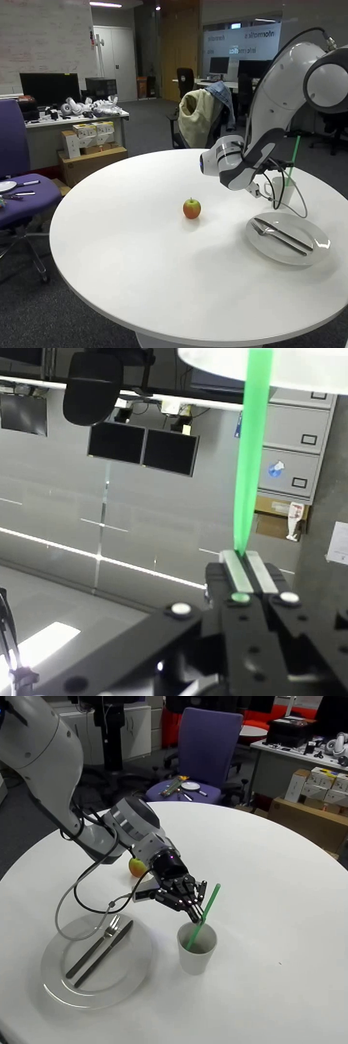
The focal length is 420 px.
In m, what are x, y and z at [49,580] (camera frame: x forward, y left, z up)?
(4.342, 1.305, -0.611)

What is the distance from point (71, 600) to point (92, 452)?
1.401 m

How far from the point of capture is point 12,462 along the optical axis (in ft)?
13.796

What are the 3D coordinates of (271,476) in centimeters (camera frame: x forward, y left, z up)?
(303.8, -69.9, 32.8)

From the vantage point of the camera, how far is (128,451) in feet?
12.112

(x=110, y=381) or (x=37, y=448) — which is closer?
(x=110, y=381)

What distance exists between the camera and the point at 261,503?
312.1 cm

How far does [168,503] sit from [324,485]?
1369 mm

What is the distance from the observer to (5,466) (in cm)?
424.1

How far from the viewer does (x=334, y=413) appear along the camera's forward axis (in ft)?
9.582

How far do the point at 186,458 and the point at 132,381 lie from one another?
75.7 centimetres

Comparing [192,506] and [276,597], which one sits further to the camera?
[192,506]

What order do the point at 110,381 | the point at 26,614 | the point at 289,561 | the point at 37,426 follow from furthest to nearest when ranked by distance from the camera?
1. the point at 37,426
2. the point at 26,614
3. the point at 289,561
4. the point at 110,381

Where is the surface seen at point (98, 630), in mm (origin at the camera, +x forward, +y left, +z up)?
(3488, 634, -917)

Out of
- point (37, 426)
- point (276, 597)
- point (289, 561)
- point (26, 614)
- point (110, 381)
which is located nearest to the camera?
point (276, 597)

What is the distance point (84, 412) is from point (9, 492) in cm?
189.9

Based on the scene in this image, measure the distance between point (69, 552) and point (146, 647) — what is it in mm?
4266

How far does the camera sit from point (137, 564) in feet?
13.191

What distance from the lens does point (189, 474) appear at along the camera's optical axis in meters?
3.568

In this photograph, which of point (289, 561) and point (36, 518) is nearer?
point (289, 561)

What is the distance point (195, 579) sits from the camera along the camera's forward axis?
387.4cm

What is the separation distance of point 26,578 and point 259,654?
14.649 feet

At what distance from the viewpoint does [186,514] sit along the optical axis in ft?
12.392
